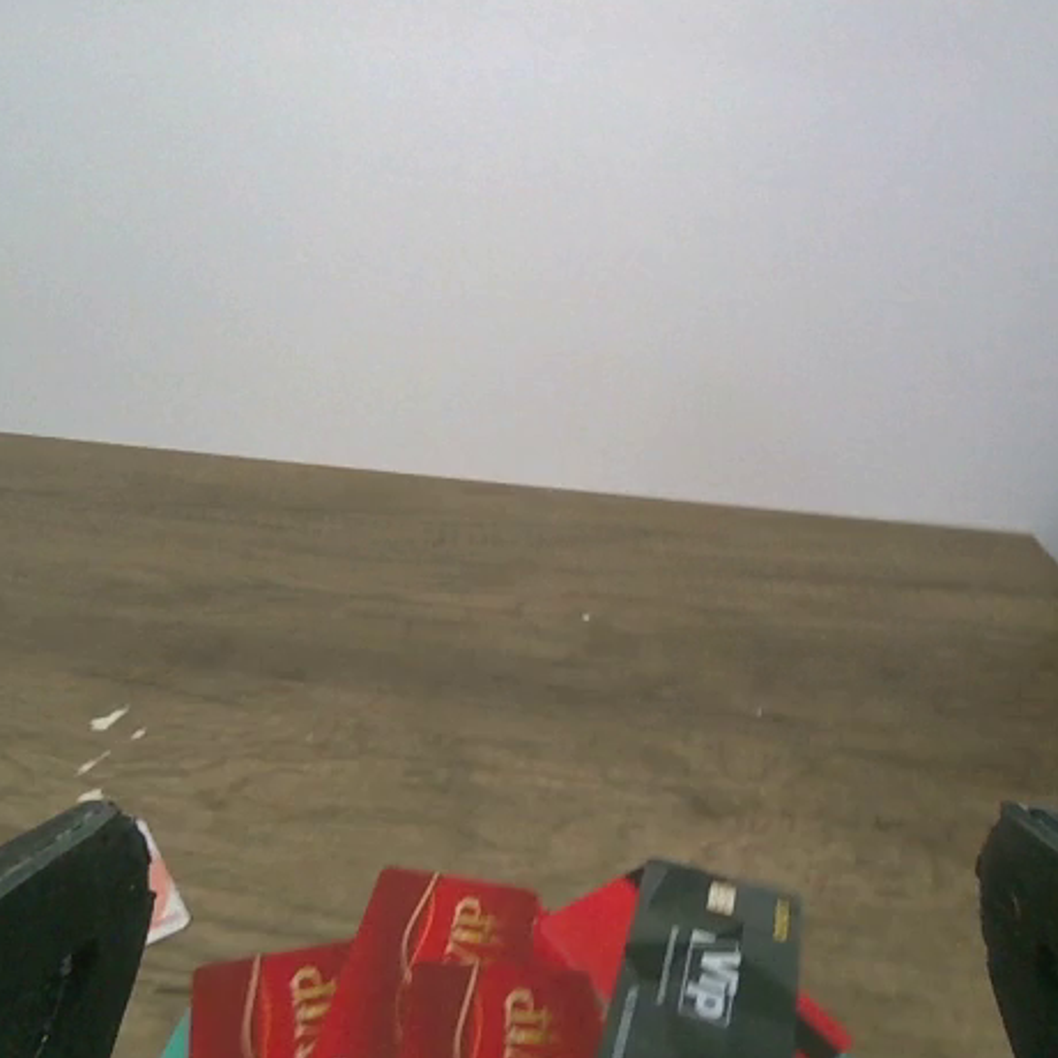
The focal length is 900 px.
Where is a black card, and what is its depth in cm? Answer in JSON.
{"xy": [702, 1003], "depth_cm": 26.9}
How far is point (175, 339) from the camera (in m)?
0.590
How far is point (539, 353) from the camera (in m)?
0.579
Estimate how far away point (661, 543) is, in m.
0.554
